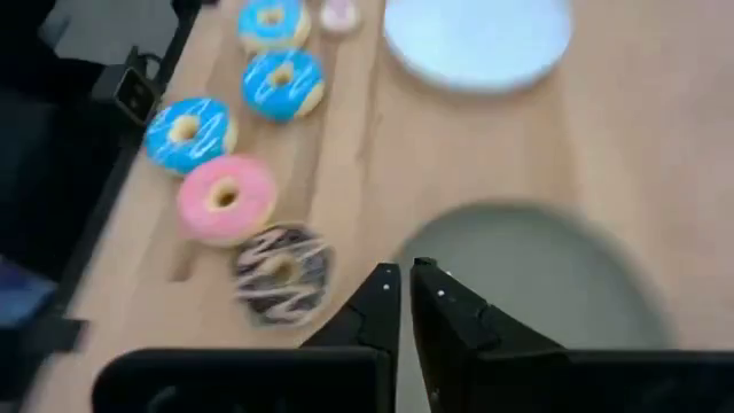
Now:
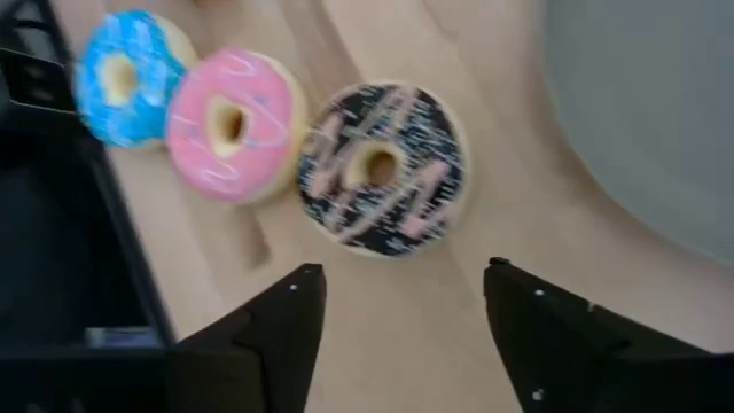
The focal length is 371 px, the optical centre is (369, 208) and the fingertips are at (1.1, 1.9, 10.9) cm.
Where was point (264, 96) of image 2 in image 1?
[253, 196]
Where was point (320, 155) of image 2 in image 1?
[259, 245]
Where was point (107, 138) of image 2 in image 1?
[149, 151]
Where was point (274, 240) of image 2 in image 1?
[198, 272]
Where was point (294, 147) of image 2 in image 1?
[248, 231]
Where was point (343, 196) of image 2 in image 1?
[255, 273]
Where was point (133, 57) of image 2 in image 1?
[200, 125]
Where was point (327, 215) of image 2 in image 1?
[240, 276]
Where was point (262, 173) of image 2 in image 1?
[222, 232]
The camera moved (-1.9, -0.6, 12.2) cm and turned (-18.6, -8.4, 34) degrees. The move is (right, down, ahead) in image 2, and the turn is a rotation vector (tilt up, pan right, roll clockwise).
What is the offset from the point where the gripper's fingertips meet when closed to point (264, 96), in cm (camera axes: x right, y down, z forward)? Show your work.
Match in image 1: (253, 196)
Lens distortion: small
Corrected for the turn = (253, 196) rotated by (18.6, 8.4, -34) degrees = (283, 133)
Disparity in y = 133 - 96 = 37 px
Pixels from centre = 133 - 208 = -75 px
Depth = (focal length × move down - pixels from centre × move ahead) / disparity = (371 × (-0.6) - (-75) × 12.2) / 37 = (-222.6 - (-915)) / 37 = 692.4 / 37 = 18.7 cm
Right of the camera = (x - centre x) × depth / focal length = (264 - 369) × 18.7 / 371 = -5.3 cm
Down from the camera = (y - centre y) × depth / focal length = (96 - 208) × 18.7 / 371 = -5.6 cm
Offset = (right, down, depth) - fingertips = (-5.3, -5.6, 18.7) - (1.1, 1.9, 10.9) = (-6.4, -7.5, 7.8) cm
Is that point where the fingertips would close? no
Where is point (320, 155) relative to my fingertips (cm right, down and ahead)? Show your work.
Match in image 1: (259, 245)
Lens distortion: small, but the parallax is too slight for a reliable depth
Depth ≈ 17.6 cm
Right of the camera = (x - centre x) × depth / focal length = (320 - 369) × 17.6 / 371 = -2.3 cm
Down from the camera = (y - centre y) × depth / focal length = (155 - 208) × 17.6 / 371 = -2.5 cm
Offset = (right, down, depth) - fingertips = (-2.3, -2.5, 17.6) - (1.1, 1.9, 10.9) = (-3.4, -4.4, 6.7) cm
Is that point where the fingertips would close? no
